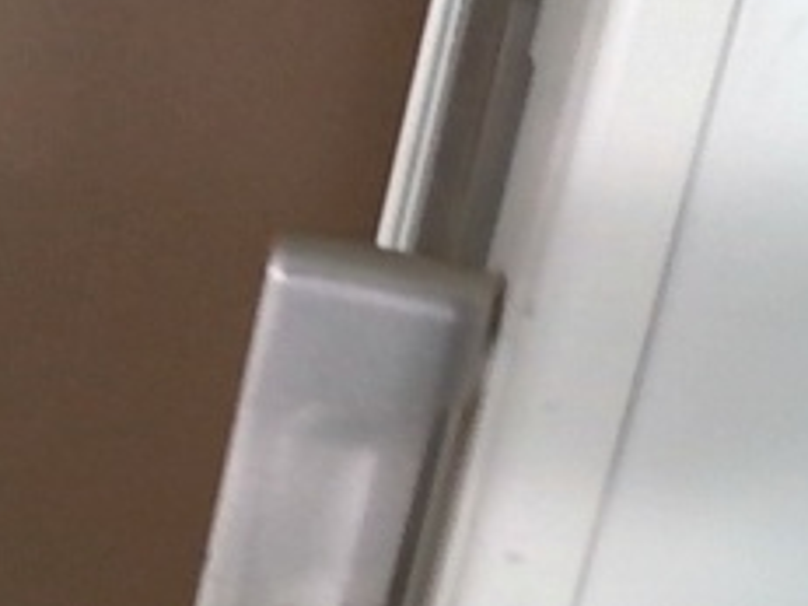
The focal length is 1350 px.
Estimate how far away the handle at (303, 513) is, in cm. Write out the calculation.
Actual span ≈ 2.4 cm
Edge pixels: (218, 492), (419, 542)
Apparent span = sqrt((419 - 218)^2 + (542 - 492)^2) = 207 px
Depth = focal length * actual span / apparent span = 1350 * 2.4 / 207 = 15.7 cm
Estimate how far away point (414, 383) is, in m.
0.157
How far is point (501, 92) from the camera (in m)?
0.215
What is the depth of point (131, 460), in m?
0.358
